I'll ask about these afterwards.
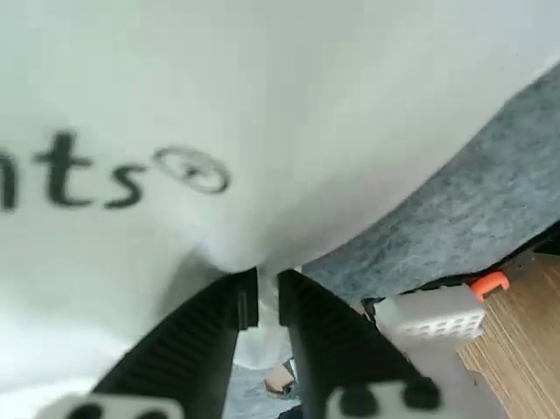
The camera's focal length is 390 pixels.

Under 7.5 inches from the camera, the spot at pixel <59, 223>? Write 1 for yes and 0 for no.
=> 1
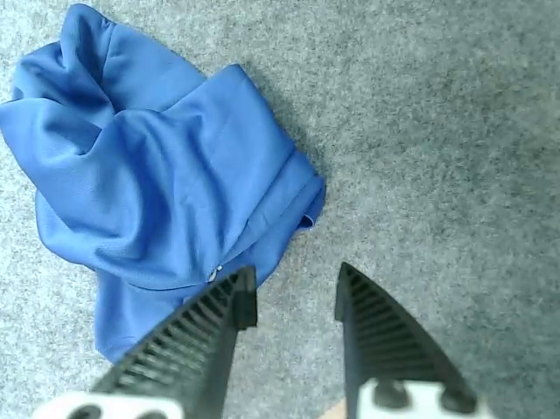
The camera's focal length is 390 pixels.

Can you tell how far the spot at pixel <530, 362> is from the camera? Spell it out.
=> nine inches
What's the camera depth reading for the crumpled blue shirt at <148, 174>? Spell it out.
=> nine inches
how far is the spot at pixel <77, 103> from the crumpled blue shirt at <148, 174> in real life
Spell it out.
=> three inches
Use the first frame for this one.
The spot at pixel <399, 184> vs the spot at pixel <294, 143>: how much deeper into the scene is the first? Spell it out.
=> one inch
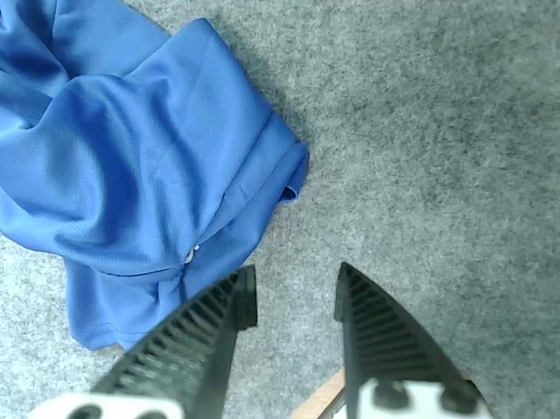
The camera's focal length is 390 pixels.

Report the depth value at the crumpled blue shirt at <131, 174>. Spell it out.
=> eight inches
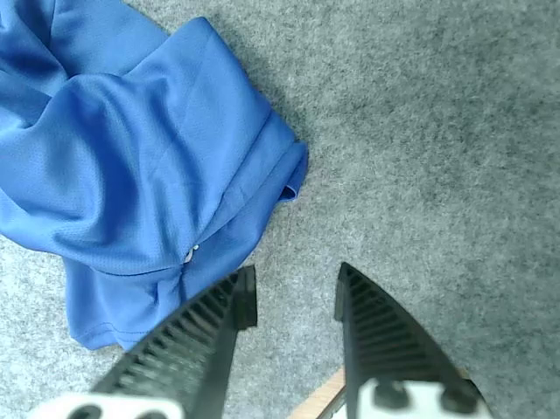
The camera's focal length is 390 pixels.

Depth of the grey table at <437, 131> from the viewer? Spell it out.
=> nine inches
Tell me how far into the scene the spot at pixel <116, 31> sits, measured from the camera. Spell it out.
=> nine inches
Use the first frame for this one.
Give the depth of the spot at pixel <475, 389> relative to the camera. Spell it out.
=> eight inches
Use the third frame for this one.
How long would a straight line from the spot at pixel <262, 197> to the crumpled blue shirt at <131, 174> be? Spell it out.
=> three inches
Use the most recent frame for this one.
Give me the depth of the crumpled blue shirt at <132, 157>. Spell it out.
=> eight inches
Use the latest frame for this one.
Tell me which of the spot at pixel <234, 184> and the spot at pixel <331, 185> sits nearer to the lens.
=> the spot at pixel <234, 184>
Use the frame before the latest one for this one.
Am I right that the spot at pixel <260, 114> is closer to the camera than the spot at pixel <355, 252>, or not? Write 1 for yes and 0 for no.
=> 1
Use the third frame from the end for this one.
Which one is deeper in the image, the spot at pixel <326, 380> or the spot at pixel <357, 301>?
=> the spot at pixel <326, 380>
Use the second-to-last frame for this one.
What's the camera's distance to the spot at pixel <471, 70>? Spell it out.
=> eight inches
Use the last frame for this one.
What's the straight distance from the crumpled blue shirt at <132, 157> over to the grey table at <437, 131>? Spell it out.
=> six inches
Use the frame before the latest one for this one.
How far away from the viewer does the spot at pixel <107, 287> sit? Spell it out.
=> nine inches
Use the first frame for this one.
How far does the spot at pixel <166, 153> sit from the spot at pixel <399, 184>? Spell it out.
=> three inches
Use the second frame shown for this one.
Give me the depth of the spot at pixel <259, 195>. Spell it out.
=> nine inches
